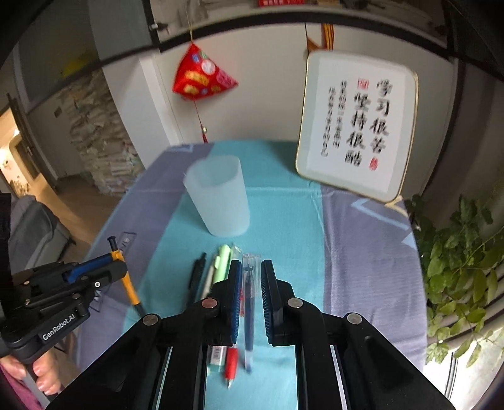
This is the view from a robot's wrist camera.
Q1. Sorting items by how far they are from the camera, farthest first, does the red pen at pixel <231, 363> come after the red hanging ornament?
A1. yes

Q2. Ranking the objects by how close they appear to the image's bottom edge, closest first, does the red pen at pixel <231, 363> rank above the red hanging ornament?
A2. yes

Q3. After rotating the image 180 degrees, would the red pen at pixel <231, 363> be shown lower than the black pen at pixel <197, 272>?
A3. no

